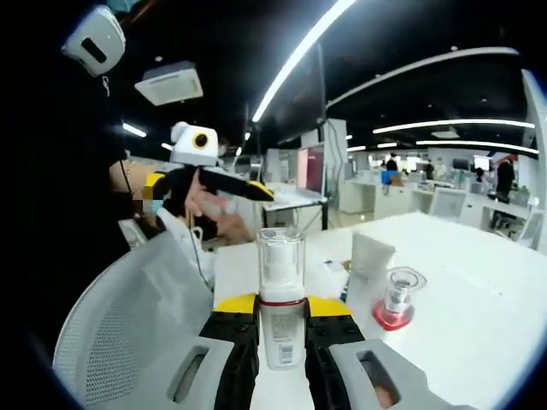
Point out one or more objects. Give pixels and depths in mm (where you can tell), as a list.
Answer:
- tube (369, 265): 167 mm
- white mesh chair (128, 333)
- white bottle (280, 295): 95 mm

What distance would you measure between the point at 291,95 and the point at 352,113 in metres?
4.30

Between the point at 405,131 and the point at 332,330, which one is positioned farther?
the point at 405,131

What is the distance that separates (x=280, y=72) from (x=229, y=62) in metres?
0.82

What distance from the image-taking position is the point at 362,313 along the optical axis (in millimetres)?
168

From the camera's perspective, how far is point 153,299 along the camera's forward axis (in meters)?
0.21

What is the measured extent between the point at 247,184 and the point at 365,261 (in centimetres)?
19.6

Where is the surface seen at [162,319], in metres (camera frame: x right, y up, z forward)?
(-0.193, -0.171, 0.201)

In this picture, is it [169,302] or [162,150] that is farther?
[162,150]

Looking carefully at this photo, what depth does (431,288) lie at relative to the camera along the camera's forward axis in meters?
0.29

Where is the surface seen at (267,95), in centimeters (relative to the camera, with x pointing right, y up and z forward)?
(-30.5, 221.3, 287.7)

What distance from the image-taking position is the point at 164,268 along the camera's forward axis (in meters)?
0.27

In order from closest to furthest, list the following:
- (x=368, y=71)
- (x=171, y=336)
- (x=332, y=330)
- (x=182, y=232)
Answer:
(x=332, y=330)
(x=171, y=336)
(x=182, y=232)
(x=368, y=71)

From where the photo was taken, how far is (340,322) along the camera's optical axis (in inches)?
2.92

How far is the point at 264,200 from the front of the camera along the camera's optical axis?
0.875ft

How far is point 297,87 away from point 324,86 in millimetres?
252

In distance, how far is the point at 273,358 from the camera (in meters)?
0.10

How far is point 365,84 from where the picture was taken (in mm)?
2542
